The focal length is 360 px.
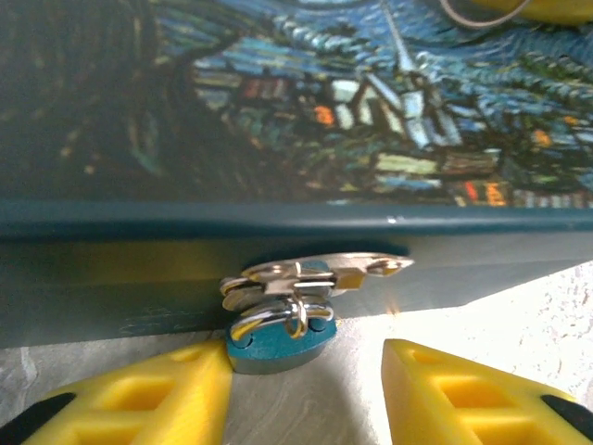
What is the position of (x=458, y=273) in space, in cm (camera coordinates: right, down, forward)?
(3.8, 1.2, 8.4)

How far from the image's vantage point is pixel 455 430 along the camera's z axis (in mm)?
54

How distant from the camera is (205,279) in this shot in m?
0.062

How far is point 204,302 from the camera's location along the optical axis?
7.5 centimetres

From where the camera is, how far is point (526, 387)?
0.065 m

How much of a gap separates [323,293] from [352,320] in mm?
45

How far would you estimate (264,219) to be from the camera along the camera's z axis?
4.9 centimetres

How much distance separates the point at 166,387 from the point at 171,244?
3.9 centimetres

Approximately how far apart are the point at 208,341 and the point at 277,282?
34 millimetres

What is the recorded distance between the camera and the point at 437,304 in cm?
11.6

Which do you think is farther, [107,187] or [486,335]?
[486,335]

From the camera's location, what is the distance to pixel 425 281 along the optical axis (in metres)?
0.085

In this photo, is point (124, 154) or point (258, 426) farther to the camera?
point (258, 426)

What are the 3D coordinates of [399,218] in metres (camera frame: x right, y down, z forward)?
(0.015, -0.001, 0.053)

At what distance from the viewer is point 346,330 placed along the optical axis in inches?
4.40

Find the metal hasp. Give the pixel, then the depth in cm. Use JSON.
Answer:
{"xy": [324, 271], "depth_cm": 6.2}

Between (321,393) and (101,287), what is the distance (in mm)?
69

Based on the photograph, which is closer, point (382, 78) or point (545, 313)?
point (382, 78)
